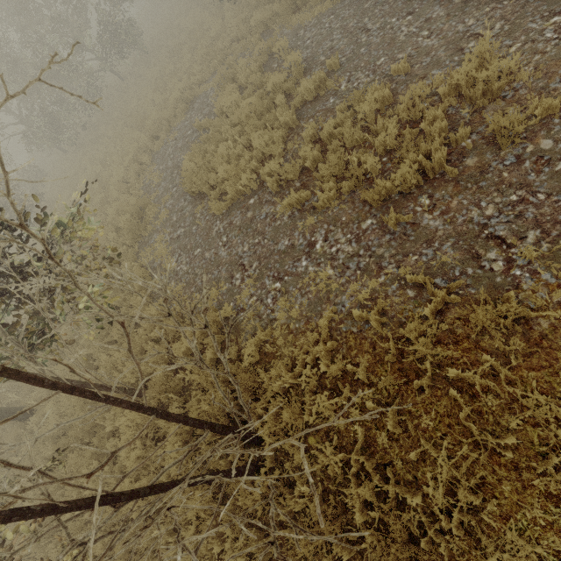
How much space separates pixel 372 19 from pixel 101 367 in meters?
12.5

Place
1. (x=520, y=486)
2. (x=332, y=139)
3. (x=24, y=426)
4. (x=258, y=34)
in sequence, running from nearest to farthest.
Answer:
(x=520, y=486), (x=332, y=139), (x=24, y=426), (x=258, y=34)

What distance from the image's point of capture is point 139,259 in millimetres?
10008

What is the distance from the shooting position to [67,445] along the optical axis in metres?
7.11

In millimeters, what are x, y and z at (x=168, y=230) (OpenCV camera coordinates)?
(-3891, -1755, 9766)

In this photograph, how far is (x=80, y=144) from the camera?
71.3 feet

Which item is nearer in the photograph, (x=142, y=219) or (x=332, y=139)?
(x=332, y=139)

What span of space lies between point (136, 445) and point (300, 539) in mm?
3731

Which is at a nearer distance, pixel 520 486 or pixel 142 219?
pixel 520 486

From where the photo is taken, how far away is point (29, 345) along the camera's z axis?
5.59 m

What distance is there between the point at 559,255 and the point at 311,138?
5803 mm

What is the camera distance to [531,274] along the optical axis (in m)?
3.77

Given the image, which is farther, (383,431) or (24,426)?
(24,426)

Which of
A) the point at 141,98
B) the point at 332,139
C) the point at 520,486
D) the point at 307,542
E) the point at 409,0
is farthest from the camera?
the point at 141,98

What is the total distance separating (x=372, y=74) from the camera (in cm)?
725

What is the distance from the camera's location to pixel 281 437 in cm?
454

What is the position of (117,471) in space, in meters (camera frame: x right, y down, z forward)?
(-3.47, 4.06, 5.98)

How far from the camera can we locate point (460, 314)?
4.02m

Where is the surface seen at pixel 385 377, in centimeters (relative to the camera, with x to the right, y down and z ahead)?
(158, 146, 422)

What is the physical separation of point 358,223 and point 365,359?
2658 mm

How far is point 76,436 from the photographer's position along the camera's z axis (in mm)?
7375

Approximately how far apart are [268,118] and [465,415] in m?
8.65
